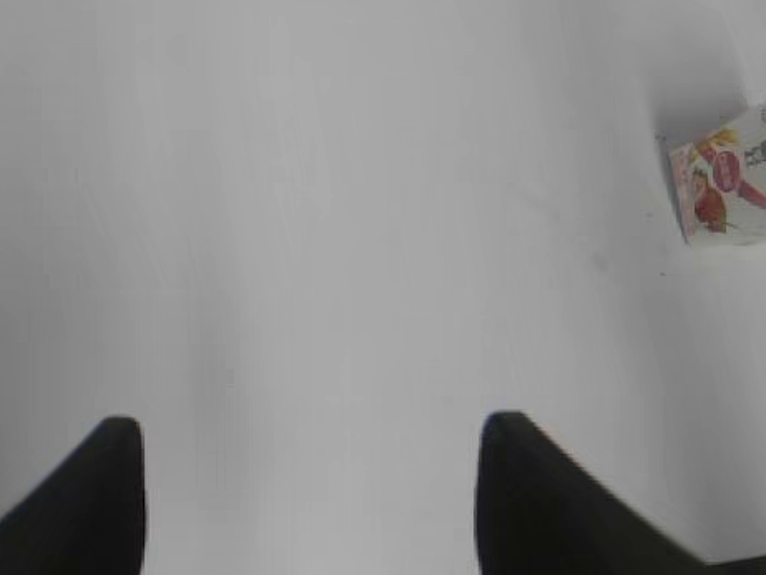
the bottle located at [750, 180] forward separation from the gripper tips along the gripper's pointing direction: 0.258 m
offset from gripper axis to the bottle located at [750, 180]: 0.201 m right, 0.034 m down
